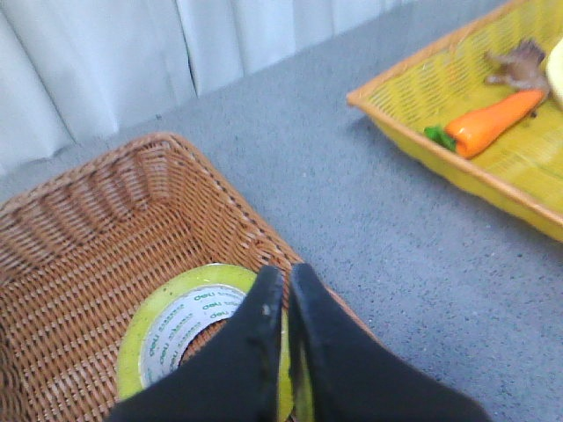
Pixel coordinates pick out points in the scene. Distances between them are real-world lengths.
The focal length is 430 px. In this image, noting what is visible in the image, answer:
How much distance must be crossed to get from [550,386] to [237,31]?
497 millimetres

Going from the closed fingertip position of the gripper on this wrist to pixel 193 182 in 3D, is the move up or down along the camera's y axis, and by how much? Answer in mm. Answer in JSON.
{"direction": "up", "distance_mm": 43}

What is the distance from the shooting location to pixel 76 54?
47.5 centimetres

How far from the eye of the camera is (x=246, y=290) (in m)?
0.28

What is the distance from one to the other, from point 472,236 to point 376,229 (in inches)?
3.26

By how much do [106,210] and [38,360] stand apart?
0.454 ft

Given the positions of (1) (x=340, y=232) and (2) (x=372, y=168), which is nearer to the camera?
(1) (x=340, y=232)

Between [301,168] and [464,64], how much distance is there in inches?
9.15

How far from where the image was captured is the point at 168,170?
0.42 metres

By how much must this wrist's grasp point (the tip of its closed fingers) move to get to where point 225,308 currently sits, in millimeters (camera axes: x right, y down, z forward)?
(-37, 43, 171)

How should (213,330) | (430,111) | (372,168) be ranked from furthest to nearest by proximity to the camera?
1. (430,111)
2. (372,168)
3. (213,330)

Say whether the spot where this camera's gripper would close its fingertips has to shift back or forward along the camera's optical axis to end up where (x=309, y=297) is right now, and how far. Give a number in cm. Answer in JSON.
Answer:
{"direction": "back", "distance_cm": 2.5}

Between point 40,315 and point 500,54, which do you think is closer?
point 40,315

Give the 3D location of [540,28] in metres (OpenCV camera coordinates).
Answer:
(0.335, -0.214, 0.566)

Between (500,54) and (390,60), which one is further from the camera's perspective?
(390,60)

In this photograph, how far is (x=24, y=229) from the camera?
14.94 inches

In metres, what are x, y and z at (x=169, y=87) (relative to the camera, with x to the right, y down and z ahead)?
(-0.140, -0.132, 0.540)

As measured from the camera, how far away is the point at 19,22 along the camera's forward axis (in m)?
0.44

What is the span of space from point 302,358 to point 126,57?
1.556 ft

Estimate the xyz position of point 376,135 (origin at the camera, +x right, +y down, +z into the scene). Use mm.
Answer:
(108, -66, 498)

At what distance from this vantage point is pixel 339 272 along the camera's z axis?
0.38 metres

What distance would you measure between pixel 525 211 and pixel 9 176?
52.7cm

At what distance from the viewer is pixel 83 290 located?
369 mm

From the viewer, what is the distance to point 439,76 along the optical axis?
1.622ft

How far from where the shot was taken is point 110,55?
1.542 ft

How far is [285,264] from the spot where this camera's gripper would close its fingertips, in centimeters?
19.0

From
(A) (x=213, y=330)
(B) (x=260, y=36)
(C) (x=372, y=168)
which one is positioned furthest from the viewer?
(B) (x=260, y=36)
